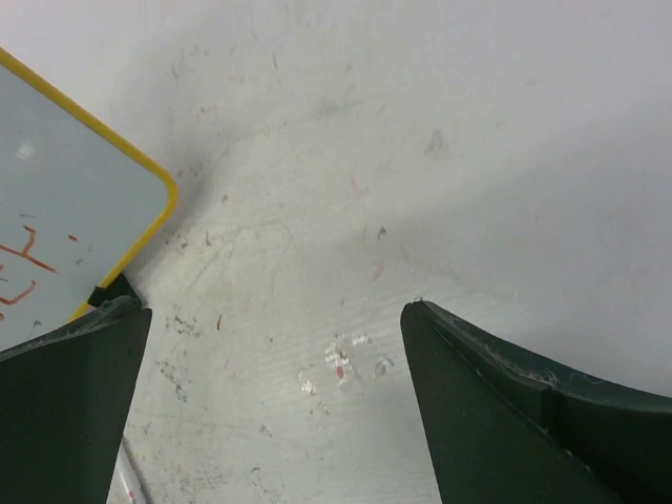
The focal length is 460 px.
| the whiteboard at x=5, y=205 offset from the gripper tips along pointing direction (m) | 0.10 |
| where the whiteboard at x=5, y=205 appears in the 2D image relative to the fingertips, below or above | above |
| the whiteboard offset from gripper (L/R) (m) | left 0.15 |
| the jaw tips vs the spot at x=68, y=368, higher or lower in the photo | higher |
